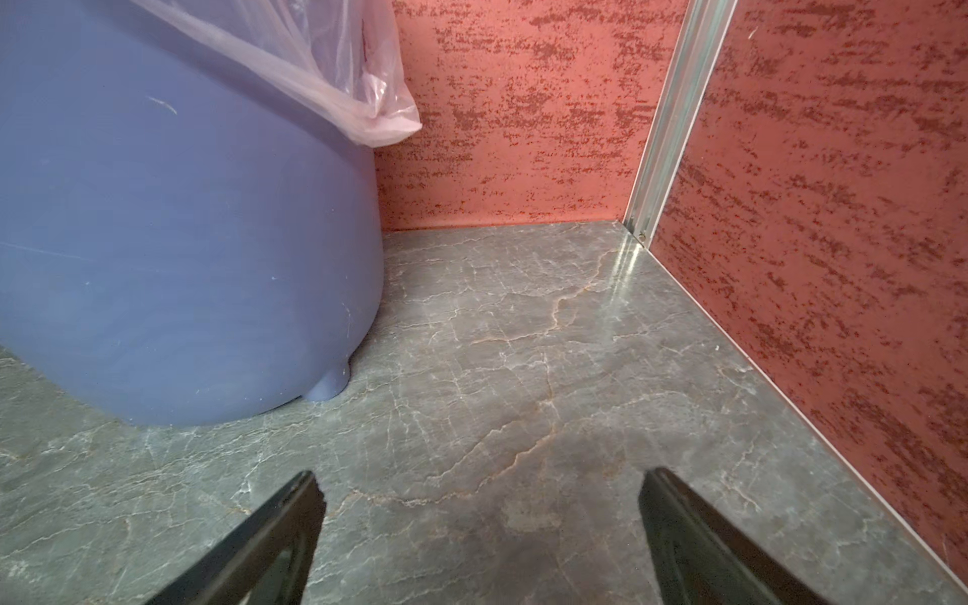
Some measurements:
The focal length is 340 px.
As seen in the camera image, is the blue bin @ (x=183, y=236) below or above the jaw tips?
Above.
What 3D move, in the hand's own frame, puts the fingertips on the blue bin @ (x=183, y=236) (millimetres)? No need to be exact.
116 mm to the left, 48 mm up, 65 mm forward.
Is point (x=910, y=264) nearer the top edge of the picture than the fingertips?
Yes.
